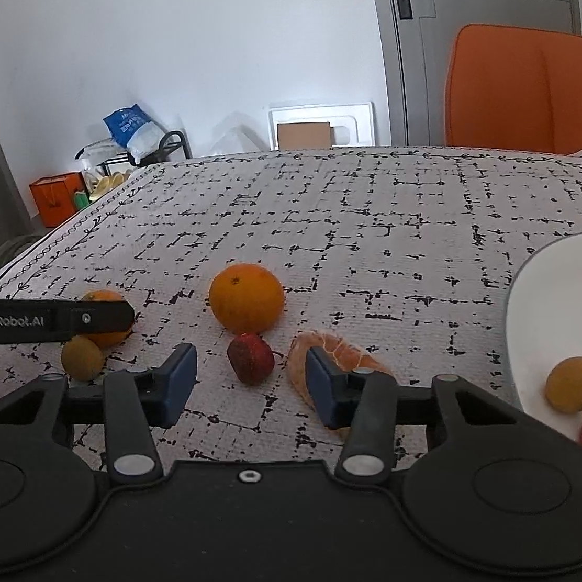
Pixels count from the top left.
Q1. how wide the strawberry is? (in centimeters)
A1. 2.2

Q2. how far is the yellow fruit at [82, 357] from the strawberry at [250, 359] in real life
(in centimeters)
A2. 10.1

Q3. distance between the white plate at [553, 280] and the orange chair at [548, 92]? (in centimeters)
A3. 60.5

